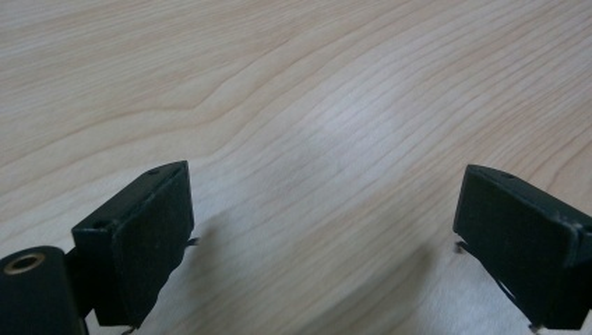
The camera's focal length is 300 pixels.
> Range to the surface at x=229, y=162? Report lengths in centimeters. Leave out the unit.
11.9
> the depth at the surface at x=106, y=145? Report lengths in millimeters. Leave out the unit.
120
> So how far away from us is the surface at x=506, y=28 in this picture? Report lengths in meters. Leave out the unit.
0.164
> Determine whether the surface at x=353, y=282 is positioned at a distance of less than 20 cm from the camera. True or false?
True
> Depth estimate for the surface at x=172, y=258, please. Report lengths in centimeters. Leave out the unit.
8.1
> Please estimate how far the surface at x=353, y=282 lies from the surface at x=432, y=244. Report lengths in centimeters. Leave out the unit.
3.2
